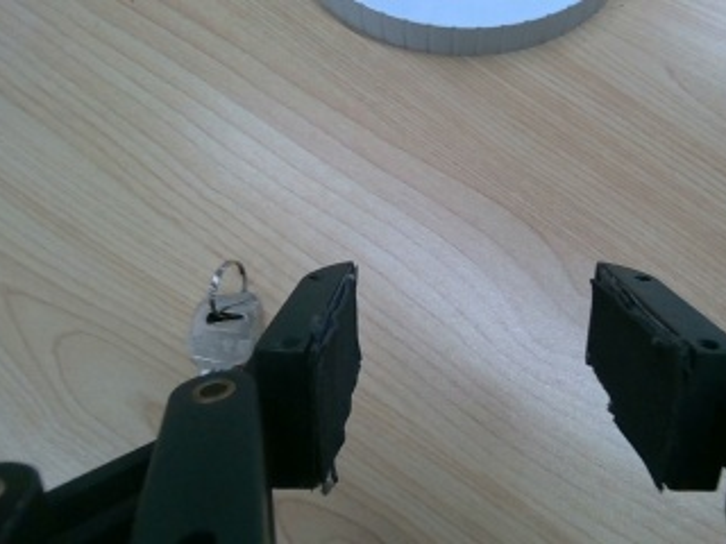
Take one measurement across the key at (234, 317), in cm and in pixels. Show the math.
Real span: about 2.6 cm
Edges: (193, 317), (262, 317)
Apparent span = 262 - 193 = 69 px
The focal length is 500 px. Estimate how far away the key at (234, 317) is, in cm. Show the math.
Distance from the camera = focal length * real span / apparent span = 500 * 2.6 / 69 = 18.8 cm
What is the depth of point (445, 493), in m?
0.16
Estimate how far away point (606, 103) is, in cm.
20.7
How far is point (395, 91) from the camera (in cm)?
20.8
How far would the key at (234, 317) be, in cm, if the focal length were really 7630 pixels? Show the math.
Distance from the camera = focal length * real span / apparent span = 7630 * 2.6 / 69 = 287.5 cm
